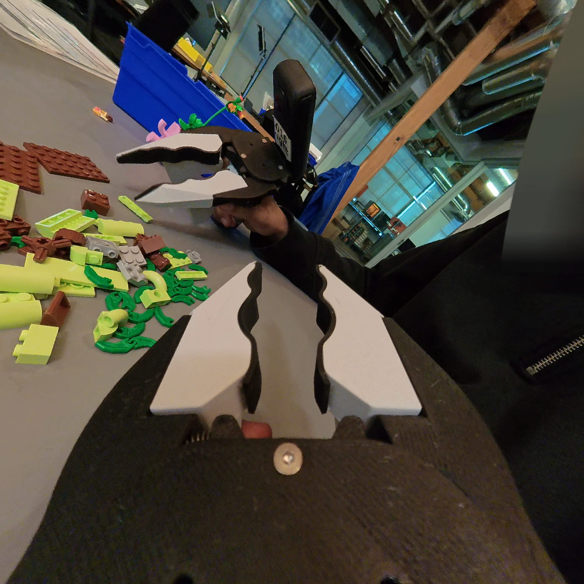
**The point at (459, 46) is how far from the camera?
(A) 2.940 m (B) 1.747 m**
A

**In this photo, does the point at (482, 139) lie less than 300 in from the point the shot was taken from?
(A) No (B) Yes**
B

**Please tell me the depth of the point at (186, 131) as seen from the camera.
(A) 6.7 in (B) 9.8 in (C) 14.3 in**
B

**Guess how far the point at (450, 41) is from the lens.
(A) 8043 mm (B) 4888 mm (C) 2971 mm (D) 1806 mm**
C

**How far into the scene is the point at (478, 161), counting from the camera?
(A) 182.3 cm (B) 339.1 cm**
B

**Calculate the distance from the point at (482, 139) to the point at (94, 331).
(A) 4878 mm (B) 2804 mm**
A

